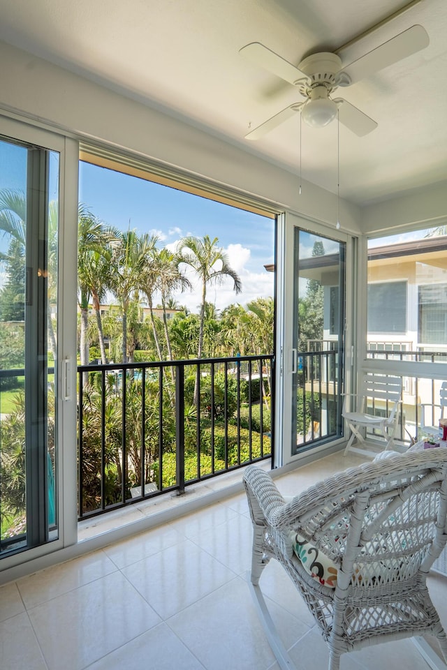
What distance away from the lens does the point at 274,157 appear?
9.04 feet

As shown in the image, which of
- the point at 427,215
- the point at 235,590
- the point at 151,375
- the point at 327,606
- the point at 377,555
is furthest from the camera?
the point at 151,375

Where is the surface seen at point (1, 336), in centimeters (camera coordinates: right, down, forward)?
(-108, 1, 170)

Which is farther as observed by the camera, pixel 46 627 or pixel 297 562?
pixel 46 627

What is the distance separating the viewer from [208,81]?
74.2 inches

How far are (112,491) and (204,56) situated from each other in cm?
627

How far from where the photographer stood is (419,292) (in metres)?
3.48

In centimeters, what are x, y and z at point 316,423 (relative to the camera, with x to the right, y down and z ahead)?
(94, 89, 353)

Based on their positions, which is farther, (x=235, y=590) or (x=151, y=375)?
(x=151, y=375)

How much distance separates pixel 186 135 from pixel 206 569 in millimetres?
2575

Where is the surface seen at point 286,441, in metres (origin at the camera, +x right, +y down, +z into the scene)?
(0.55, 0.94, 3.11)

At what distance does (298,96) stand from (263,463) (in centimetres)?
280

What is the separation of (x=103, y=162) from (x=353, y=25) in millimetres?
1465

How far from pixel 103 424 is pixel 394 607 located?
6.02ft

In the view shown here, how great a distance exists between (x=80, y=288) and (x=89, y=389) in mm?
2234

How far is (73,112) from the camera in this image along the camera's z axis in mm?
1819

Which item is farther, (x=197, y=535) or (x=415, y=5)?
(x=197, y=535)

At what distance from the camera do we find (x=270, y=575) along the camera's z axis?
180 centimetres

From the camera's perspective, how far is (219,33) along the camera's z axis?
5.15ft

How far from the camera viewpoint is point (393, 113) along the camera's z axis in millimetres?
2186

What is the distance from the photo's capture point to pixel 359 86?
1933mm

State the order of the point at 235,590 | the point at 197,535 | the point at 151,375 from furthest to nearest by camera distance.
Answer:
1. the point at 151,375
2. the point at 197,535
3. the point at 235,590

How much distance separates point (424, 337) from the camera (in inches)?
136
